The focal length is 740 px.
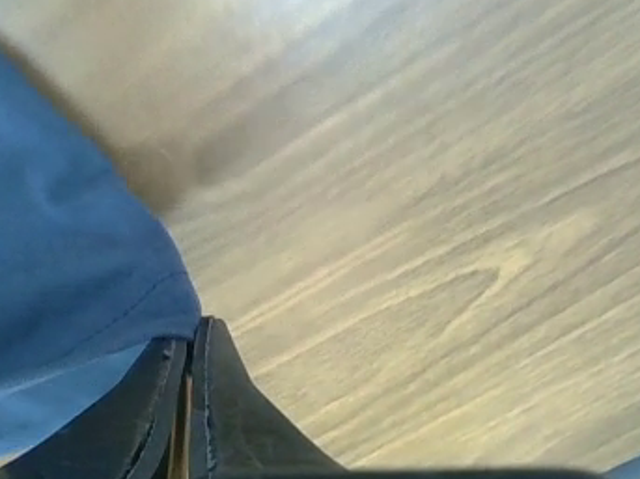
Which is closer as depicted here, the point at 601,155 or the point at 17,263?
the point at 17,263

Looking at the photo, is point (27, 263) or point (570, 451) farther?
point (570, 451)

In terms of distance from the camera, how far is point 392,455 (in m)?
0.25

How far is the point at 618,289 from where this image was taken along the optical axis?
9.02 inches

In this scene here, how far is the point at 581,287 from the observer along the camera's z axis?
0.737 ft

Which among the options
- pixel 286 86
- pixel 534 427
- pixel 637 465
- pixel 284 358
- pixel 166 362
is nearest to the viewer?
pixel 166 362

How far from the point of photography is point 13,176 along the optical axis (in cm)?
15.9

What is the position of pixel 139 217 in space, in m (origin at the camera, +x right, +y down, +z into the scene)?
(-0.043, -0.005, 0.171)

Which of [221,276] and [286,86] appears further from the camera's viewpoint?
[221,276]

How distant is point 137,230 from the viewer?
0.17 metres

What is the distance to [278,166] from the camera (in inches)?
6.95

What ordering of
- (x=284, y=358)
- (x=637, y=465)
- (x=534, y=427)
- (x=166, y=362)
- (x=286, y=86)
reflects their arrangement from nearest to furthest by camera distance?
(x=166, y=362) → (x=286, y=86) → (x=284, y=358) → (x=534, y=427) → (x=637, y=465)

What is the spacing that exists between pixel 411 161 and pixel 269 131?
1.46 inches

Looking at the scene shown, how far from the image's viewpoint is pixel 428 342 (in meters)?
0.22

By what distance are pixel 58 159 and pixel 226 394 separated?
0.08m

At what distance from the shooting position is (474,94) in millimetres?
179

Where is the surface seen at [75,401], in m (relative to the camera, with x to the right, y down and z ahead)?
(-0.068, 0.045, 0.199)

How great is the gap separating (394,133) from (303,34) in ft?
0.11

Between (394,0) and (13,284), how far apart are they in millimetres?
112

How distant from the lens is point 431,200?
19.3 cm

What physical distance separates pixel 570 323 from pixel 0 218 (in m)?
0.17

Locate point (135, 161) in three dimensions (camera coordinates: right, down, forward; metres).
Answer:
(-0.043, -0.018, 0.166)

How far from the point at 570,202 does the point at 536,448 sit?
0.335 ft
